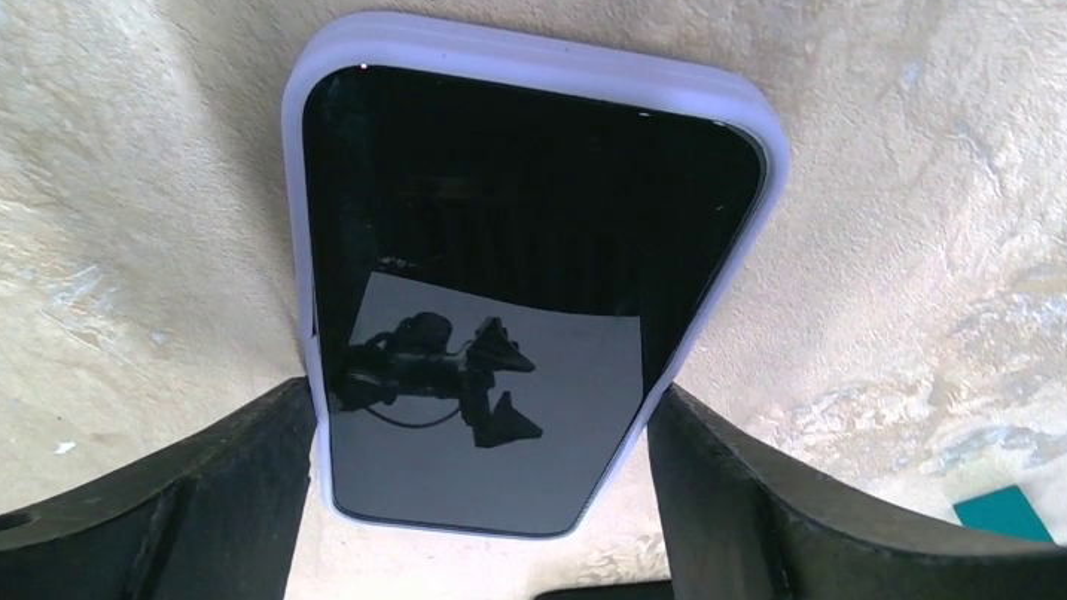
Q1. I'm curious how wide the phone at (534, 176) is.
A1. 7.8 cm

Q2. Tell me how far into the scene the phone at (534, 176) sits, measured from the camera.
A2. 10.0 cm

